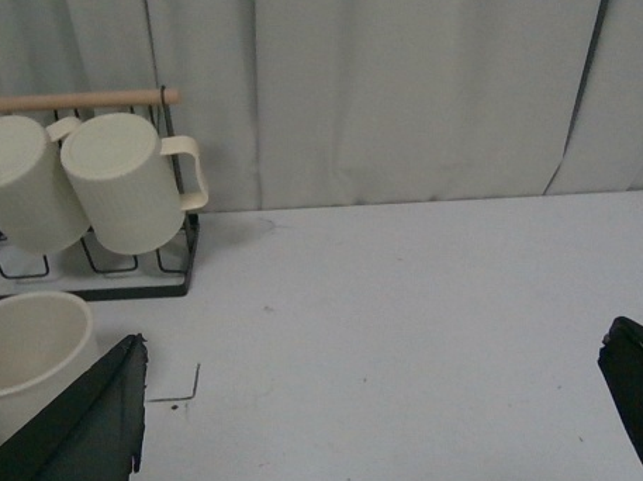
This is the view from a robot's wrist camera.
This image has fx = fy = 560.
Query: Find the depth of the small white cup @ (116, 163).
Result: About 421 mm.
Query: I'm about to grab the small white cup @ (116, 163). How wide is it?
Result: About 100 mm.
